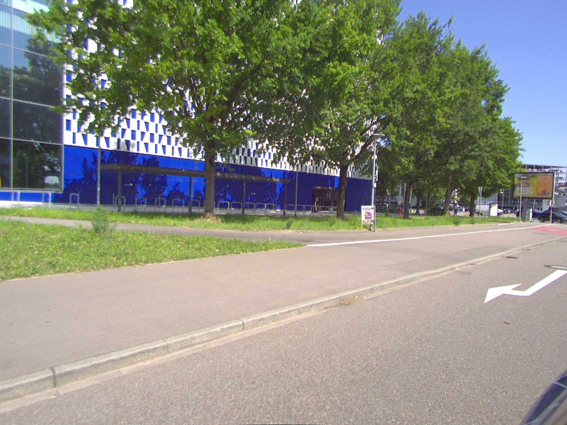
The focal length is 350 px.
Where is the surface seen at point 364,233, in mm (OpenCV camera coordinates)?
(3545, 900, 15407)

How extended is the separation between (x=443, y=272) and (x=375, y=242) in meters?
3.97

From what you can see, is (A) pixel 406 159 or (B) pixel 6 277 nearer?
(B) pixel 6 277

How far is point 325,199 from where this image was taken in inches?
2357

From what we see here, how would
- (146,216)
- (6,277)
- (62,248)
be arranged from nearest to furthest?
(6,277)
(62,248)
(146,216)

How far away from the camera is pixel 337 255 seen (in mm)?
9196

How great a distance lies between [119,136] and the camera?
25.1 metres

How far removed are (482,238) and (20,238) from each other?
1741cm

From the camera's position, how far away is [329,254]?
30.0 ft

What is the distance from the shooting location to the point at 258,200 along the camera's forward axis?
117 feet

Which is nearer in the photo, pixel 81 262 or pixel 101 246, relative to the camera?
pixel 81 262

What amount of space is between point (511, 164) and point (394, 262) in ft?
131

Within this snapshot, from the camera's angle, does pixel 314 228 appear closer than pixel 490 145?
Yes

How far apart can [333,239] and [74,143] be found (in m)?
19.6

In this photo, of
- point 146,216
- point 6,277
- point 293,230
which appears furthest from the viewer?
point 146,216

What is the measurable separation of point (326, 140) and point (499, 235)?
10.6m

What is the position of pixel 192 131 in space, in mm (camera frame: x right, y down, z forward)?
(-3877, -3309, 14900)

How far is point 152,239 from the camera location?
349 inches

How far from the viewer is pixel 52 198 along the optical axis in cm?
2230

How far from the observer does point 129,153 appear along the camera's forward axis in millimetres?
25751

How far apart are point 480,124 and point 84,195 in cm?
3197

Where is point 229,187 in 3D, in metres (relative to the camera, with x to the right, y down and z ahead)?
(-5.04, -2.20, 32.79)

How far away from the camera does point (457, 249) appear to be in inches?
469
